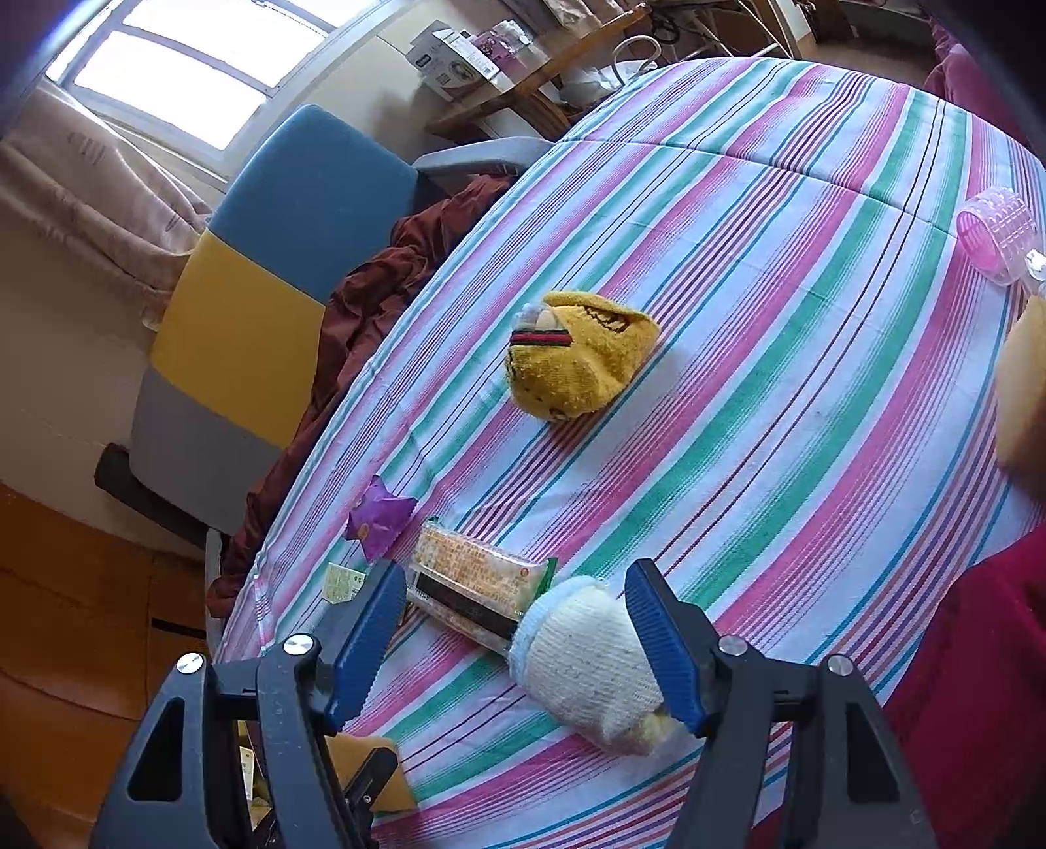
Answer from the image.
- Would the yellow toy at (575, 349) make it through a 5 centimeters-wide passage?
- Nope
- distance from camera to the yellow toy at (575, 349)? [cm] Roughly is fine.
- 18 centimeters
